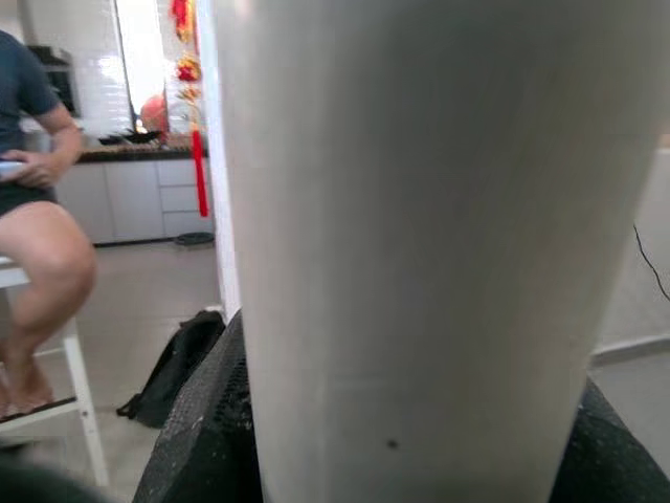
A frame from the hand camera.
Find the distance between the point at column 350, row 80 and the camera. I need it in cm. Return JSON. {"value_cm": 5.3}
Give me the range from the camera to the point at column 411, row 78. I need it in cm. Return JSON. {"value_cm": 5.2}
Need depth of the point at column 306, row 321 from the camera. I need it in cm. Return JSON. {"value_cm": 6.2}
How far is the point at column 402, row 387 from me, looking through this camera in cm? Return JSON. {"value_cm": 6.2}
